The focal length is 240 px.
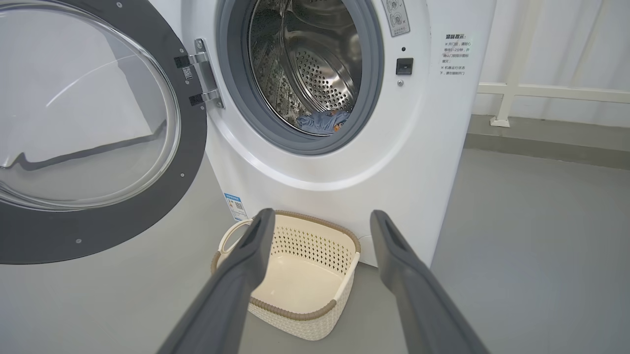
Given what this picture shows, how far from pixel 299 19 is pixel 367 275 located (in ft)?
2.021

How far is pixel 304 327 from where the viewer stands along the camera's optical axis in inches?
14.31

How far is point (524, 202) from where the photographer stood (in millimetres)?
671

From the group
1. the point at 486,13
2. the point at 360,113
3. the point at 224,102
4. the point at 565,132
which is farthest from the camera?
the point at 565,132

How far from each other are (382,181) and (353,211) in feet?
0.321

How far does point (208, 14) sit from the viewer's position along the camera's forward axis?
1.343ft

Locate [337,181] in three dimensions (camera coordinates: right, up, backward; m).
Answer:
(0.044, -0.010, -0.470)

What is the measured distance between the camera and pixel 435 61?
0.279 m

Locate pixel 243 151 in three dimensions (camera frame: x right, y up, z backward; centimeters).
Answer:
(-16.2, 5.6, -55.1)

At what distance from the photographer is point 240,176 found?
0.597 metres

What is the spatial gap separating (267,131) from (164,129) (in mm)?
193

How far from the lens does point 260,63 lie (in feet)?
1.688

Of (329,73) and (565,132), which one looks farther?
(565,132)

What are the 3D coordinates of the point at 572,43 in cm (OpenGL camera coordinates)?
(82.8, 42.7, -72.0)

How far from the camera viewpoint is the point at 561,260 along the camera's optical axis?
1.631ft

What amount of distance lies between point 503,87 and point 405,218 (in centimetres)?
72.9

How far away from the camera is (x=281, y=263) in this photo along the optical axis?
59.8 cm

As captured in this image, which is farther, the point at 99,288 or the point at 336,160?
the point at 99,288

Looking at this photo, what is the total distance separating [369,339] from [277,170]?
37.3 cm

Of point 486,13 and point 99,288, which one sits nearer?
point 486,13

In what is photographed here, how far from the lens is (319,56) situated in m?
0.626

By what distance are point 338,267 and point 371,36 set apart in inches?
17.55

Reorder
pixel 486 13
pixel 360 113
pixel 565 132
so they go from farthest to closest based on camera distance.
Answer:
1. pixel 565 132
2. pixel 360 113
3. pixel 486 13
